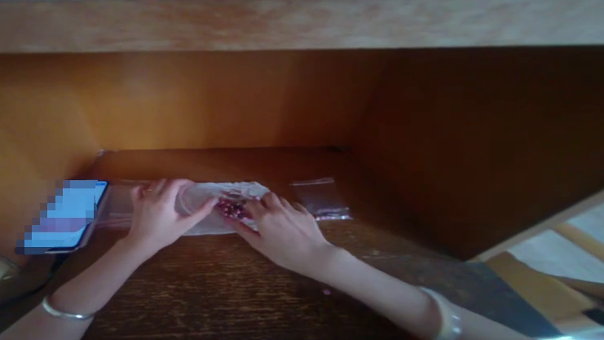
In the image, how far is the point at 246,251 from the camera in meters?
0.341

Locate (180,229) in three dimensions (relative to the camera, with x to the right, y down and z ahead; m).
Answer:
(-0.141, 0.098, 0.289)

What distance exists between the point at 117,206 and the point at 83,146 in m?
0.186

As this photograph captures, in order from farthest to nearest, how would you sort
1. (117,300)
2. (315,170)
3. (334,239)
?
(315,170) → (334,239) → (117,300)

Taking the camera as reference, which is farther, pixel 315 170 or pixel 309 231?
pixel 315 170

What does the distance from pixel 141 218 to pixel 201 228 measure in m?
0.101

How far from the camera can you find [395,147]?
611mm

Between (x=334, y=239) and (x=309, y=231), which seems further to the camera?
(x=334, y=239)

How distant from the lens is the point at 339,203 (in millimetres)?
467

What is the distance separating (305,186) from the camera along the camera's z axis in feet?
1.569

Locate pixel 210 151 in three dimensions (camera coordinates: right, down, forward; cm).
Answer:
(-19.7, -5.6, 56.4)

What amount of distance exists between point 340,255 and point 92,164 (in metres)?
0.470

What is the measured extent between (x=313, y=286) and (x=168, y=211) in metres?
0.206

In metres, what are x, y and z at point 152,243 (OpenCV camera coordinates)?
(-0.164, 0.114, 0.263)

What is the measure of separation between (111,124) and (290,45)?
47.5 centimetres

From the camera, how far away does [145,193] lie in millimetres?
301

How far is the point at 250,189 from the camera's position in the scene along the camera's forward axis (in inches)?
18.12

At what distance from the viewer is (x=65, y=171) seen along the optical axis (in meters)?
0.338

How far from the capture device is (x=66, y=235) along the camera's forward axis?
0.252m

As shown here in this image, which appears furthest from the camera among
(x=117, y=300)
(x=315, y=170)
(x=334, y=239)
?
(x=315, y=170)

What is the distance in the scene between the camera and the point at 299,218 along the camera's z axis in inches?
12.39

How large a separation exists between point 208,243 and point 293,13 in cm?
33.4
